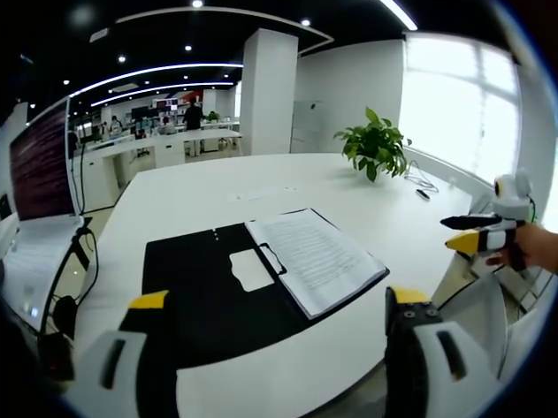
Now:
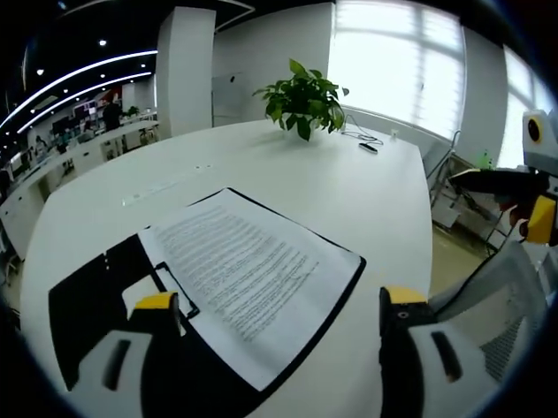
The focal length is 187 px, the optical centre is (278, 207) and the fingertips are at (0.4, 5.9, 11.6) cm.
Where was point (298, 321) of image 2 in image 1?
[342, 287]
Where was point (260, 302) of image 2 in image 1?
[323, 273]
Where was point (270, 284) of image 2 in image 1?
[330, 266]
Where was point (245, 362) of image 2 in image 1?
[308, 300]
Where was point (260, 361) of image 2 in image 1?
[316, 301]
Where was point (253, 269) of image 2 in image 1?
[322, 257]
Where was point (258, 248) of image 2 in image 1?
[327, 247]
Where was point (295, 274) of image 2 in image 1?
[345, 264]
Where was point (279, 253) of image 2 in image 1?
[338, 252]
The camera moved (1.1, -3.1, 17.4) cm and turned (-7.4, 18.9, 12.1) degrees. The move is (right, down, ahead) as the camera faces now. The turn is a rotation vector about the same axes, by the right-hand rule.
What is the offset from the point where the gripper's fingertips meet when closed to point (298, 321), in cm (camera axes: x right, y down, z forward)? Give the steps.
Match in image 1: (342, 287)
Lens distortion: too large to triangulate
Depth by eye ≈ 16.6 cm
Right of the camera ≈ 2.0 cm
Down from the camera ≈ 11.7 cm
From the fingertips = (right, down, depth) - fingertips = (2.0, 11.7, 16.6) - (0.4, 5.9, 11.6) = (1.6, 5.8, 5.0) cm
Is that point where the fingertips would close? no
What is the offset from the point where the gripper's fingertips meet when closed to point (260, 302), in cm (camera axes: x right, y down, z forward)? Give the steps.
Match in image 1: (323, 273)
Lens distortion: small
Corrected for the turn = (323, 273) rotated by (7.4, -18.9, -12.1) degrees = (270, 241)
Shift in y = 241 - 302 = -61 px
Pixels from centre = 241 - 207 = 34 px
Depth = (focal length · move down - pixels from centre · move ahead) / shift = (187 · (-3.1) - 34 · 17.4) / (-61) = (-579.7 - 591.6) / (-61) = -1171.3 / (-61) = 19.2 cm
Right of the camera ≈ -2.1 cm
Down from the camera ≈ 10.8 cm
From the fingertips = (right, down, depth) - fingertips = (-2.1, 10.8, 19.2) - (0.4, 5.9, 11.6) = (-2.5, 4.9, 7.6) cm
Is that point where the fingertips would close? no
